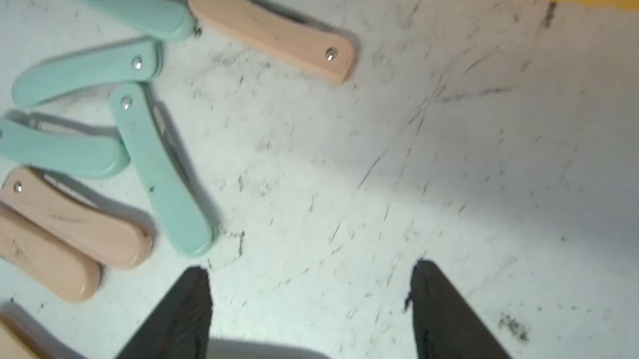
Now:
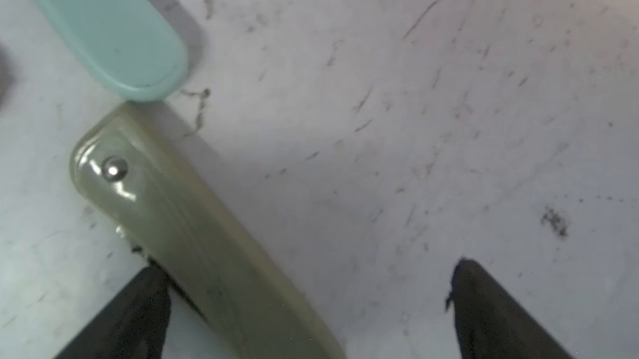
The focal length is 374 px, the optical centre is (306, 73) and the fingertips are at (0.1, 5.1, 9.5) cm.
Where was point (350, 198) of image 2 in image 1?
[333, 300]
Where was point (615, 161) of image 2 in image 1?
[574, 272]
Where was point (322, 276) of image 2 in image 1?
[319, 353]
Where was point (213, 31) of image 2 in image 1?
[243, 198]
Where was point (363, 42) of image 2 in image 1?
[331, 193]
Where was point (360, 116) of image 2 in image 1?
[334, 243]
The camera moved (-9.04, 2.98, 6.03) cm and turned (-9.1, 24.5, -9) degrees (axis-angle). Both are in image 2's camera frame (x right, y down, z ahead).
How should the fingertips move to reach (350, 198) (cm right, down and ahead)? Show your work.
Same point in image 1: (333, 300)
Lens distortion: small
Without the rotation = (333, 300) rotated by (9.1, -24.5, 9) degrees = (139, 228)
Parallax in x = 139 - 350 = -211 px
Pixels from centre = 139 - 306 = -167 px
Depth = (focal length * move right - pixels from centre * move ahead) / parallax = (374 * (-9.04) - (-167) * 6.03) / (-211) = (-3380.96 - (-1007.01)) / (-211) = -2373.95 / (-211) = 11.3 cm
Right of the camera: about 1.3 cm
Down from the camera: about 3.5 cm
From the fingertips = (right, down, depth) - fingertips = (1.3, 3.5, 11.3) - (0.1, 5.1, 9.5) = (1.2, -1.6, 1.8) cm
Would the fingertips close on that exact spot? no
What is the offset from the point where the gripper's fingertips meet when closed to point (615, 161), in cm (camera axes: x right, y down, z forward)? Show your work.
Same point in image 1: (574, 272)
Lens distortion: small
Without the rotation = (574, 272) rotated by (9.1, -24.5, 9) degrees = (349, 197)
Parallax in x = 349 - 615 = -266 px
Pixels from centre = 349 - 306 = 43 px
Depth = (focal length * move right - pixels from centre * move ahead) / parallax = (374 * (-9.04) - 43 * 6.03) / (-266) = (-3380.96 - 259.29) / (-266) = -3640.25 / (-266) = 13.7 cm
Right of the camera: about 11.4 cm
Down from the camera: about 3.0 cm
From the fingertips = (right, down, depth) - fingertips = (11.4, 3.0, 13.7) - (0.1, 5.1, 9.5) = (11.3, -2.1, 4.2) cm
Would the fingertips close on that exact spot? no
